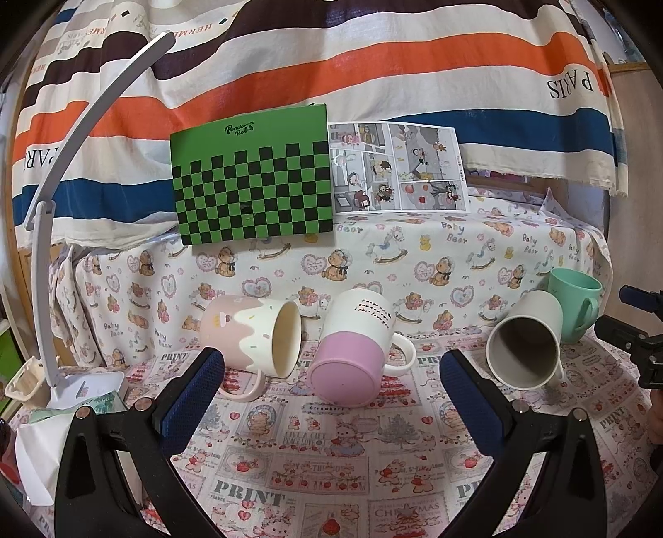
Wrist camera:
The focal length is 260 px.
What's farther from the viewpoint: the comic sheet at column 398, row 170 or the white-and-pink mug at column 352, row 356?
comic sheet
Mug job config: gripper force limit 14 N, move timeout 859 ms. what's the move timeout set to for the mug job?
The move timeout is 859 ms.
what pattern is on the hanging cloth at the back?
wide horizontal stripes with lettering
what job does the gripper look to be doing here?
handling or arranging mugs
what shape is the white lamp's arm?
long and curved
